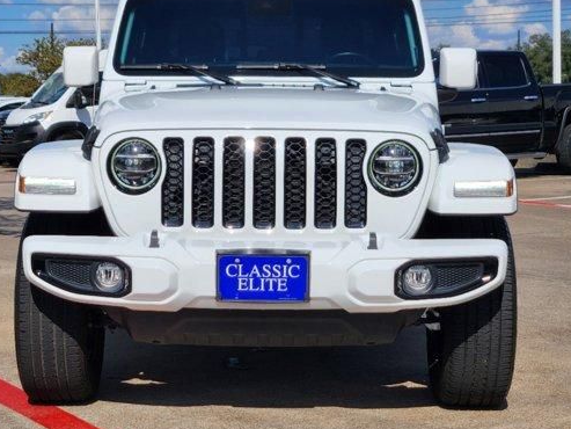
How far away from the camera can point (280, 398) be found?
5.68 metres

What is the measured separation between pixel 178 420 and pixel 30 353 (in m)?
0.69

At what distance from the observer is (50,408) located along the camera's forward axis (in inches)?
214

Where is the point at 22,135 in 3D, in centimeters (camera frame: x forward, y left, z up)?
(2181, 465, 140)

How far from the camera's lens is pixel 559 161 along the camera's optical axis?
2042cm

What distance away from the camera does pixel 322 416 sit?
535 centimetres

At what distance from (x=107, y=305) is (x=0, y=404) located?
935 mm

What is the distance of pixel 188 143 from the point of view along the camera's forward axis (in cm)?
492

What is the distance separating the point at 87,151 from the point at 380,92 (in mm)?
1644

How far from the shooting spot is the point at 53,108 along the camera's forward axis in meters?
21.6

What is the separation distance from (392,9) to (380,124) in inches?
69.7

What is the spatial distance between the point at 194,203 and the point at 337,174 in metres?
0.59

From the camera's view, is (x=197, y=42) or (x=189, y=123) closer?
(x=189, y=123)

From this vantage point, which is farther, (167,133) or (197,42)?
(197,42)

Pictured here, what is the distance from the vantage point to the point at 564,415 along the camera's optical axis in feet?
17.6

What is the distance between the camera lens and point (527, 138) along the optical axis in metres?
19.1

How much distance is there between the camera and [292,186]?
195 inches

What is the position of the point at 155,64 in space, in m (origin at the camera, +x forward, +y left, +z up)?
(6.37, 0.67, 0.77)

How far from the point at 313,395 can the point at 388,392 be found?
36 cm

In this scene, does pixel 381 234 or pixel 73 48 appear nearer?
pixel 381 234

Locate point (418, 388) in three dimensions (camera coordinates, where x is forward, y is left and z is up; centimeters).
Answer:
(587, -63, -82)
